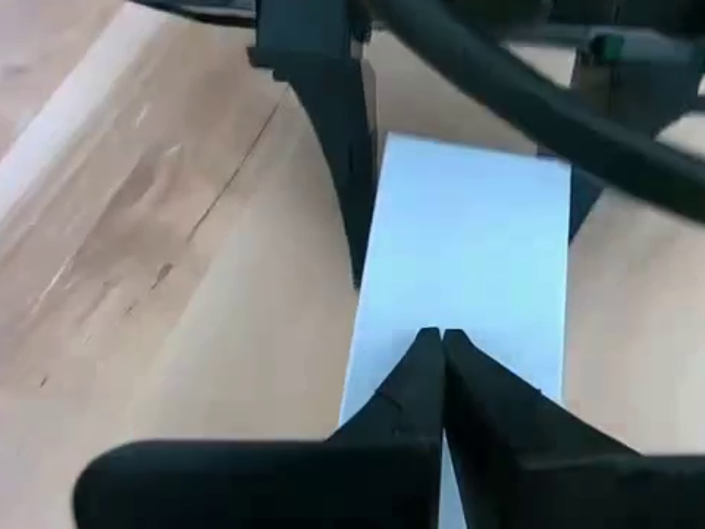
How far does the spot at pixel (181,354) lie from the point of view of this shot? Answer in cm. Round it. Reply in plain English.
Answer: The z-distance from the camera to the spot at pixel (181,354) is 15 cm.
Would you say the spot at pixel (6,46) sits under 7 cm away from the camera? (yes/no)
Answer: no
Is the spot at pixel (522,409) nearer to the camera than the spot at pixel (69,375), or the other way round? Reply in plain English.
Answer: Between the spot at pixel (69,375) and the spot at pixel (522,409), the one more in the foreground is the spot at pixel (522,409).
